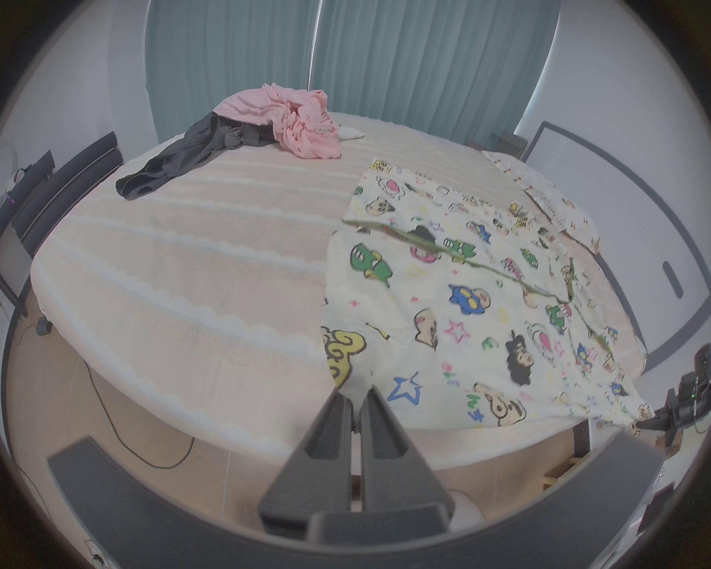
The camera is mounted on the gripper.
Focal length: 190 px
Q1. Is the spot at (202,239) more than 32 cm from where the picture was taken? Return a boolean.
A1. False

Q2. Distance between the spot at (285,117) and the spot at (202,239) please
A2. 34.3 cm.

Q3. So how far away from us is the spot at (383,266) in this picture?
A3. 18.2 cm.

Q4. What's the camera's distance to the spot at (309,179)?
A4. 30.2 cm.

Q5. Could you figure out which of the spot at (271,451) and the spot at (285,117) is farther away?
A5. The spot at (285,117).

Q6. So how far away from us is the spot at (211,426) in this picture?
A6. 9.2 cm.

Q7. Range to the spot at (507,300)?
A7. 19.6 cm.

